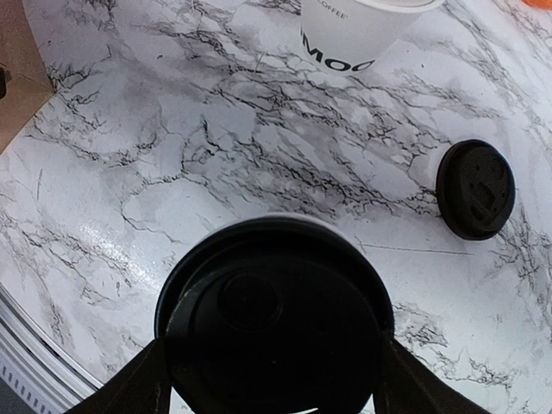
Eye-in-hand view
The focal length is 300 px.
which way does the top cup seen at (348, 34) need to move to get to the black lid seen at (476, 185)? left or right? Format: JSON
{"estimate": "right"}
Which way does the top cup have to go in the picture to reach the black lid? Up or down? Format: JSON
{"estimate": "down"}
